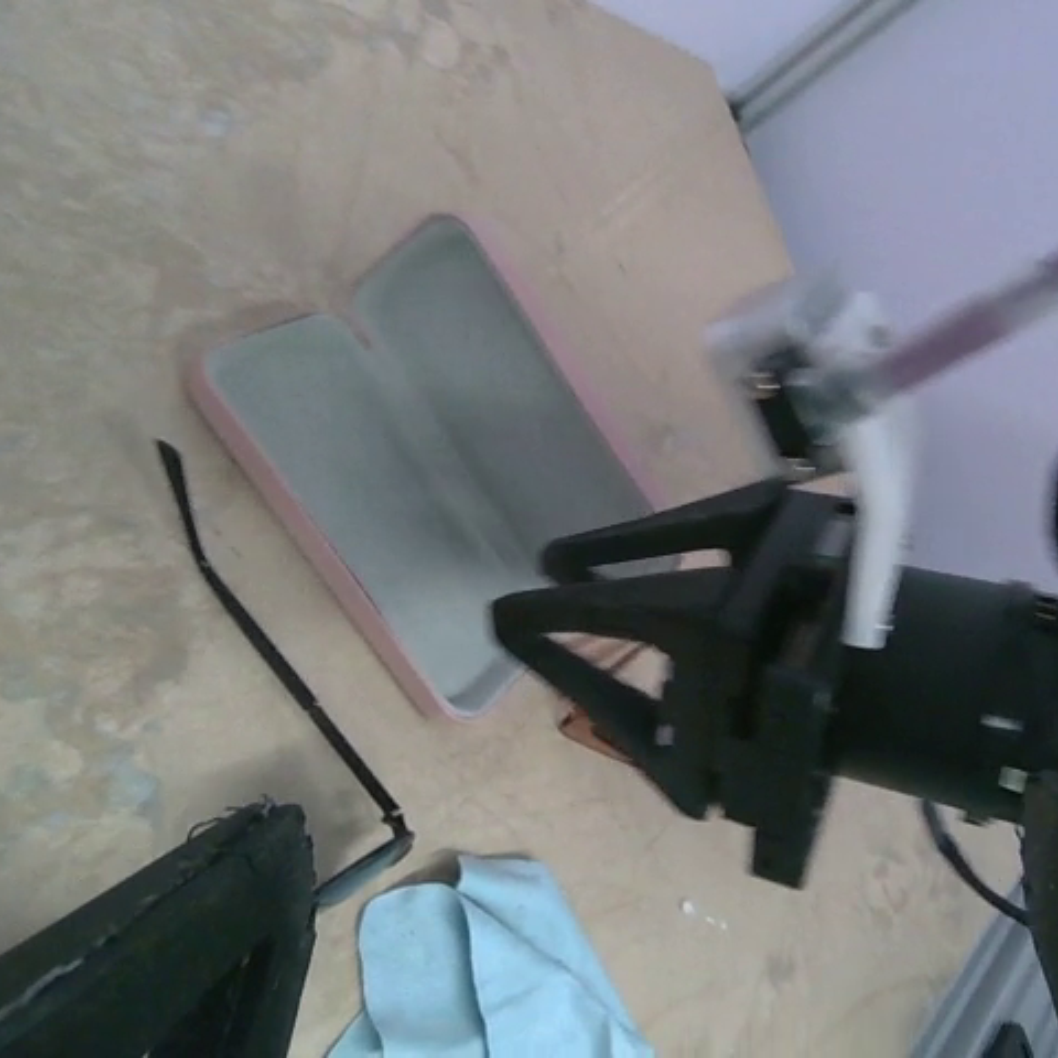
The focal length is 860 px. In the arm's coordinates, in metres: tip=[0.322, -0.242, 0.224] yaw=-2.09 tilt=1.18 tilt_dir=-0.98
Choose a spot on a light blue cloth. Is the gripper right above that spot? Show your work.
Light blue cloth: pixel (481, 968)
Where the gripper would land: (63, 948)
Gap right in the picture: about 0.125 m
Gap up in the picture: about 0.000 m
Picture right, in the arm's axes = (cos(yaw), sin(yaw)) = (cos(-2.09), sin(-2.09)) = (-0.496, -0.868)
Picture up, in the arm's axes = (-sin(yaw), cos(yaw)) = (0.868, -0.496)
Move = gap right * picture right + gap up * picture up = 0.125 * (-0.496, -0.868) + 0.000 * (0.868, -0.496) = (-0.062, -0.108) m
New position = tip + move = (0.322, -0.242) + (-0.062, -0.108) = (0.260, -0.350) m
Length of the move = sqrt((-0.062)^2 + (-0.108)^2) = 0.125 m
Lined up (within 0.02 m)? 0.125 >= 0.02, so no
